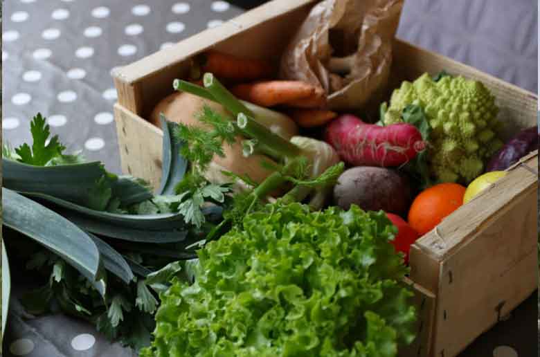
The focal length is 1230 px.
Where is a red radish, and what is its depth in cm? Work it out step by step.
Position in the image: (373, 142)
Edge pixels: (325, 135), (425, 147)
Size in pixels = sqrt((425 - 325)**2 + (147 - 135)**2) = 101 px
True size ~ 12.2 cm
Distance from the camera = focal length * true size / size in pixels = 1230 * 12.2 / 101 = 148.6 cm
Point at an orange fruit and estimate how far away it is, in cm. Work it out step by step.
Position in the image: (435, 205)
Edge pixels: (409, 225), (461, 185)
Size in pixels = sqrt((461 - 409)**2 + (225 - 185)**2) = 66 px
True size ~ 7.4 cm
Distance from the camera = focal length * true size / size in pixels = 1230 * 7.4 / 66 = 137.9 cm
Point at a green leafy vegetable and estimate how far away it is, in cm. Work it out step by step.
Position in the image: (292, 289)
Edge pixels: (157, 312), (406, 270)
Size in pixels = sqrt((406 - 157)**2 + (312 - 270)**2) = 253 px
True size ~ 23.5 cm
Distance from the camera = focal length * true size / size in pixels = 1230 * 23.5 / 253 = 114.2 cm
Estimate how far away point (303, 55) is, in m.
1.559
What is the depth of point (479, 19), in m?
1.840
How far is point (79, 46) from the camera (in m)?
1.869
